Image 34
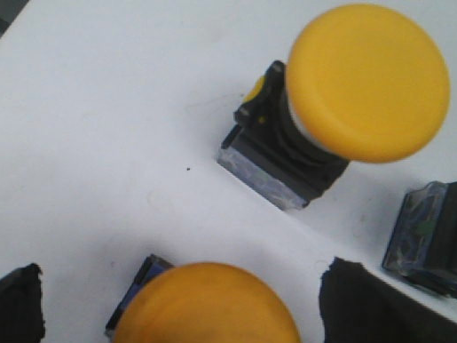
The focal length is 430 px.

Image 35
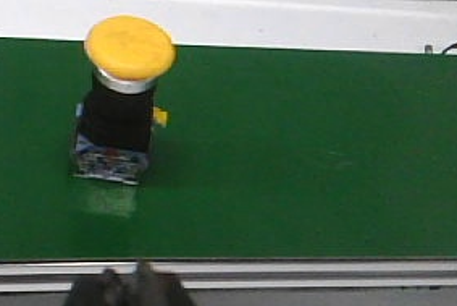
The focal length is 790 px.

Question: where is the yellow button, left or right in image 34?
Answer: right

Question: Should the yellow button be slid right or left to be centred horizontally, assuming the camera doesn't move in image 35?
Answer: right

